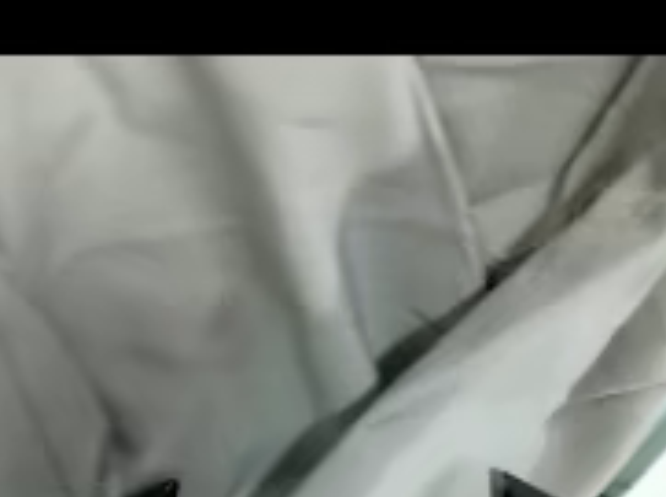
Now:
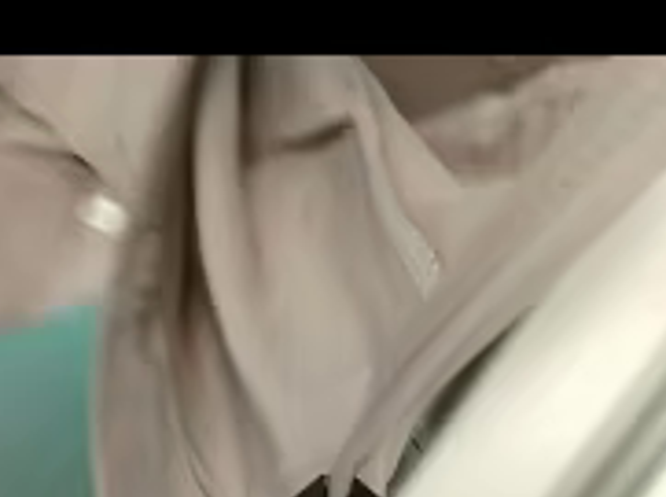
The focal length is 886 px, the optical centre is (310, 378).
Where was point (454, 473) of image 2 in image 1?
out of view
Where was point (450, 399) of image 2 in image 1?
out of view
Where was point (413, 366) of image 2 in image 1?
out of view
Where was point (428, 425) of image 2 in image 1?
out of view
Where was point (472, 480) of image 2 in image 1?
out of view
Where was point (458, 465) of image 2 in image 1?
out of view
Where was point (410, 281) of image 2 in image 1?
out of view
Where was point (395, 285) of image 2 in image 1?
out of view
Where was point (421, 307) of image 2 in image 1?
out of view
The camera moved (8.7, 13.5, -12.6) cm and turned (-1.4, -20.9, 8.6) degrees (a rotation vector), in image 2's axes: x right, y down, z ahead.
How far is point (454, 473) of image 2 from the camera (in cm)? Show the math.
Same point in image 1: out of view, so can't triangulate
Depth by eye: about 38.3 cm
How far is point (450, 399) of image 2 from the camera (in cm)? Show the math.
Same point in image 1: out of view, so can't triangulate
Depth by eye: about 36.9 cm
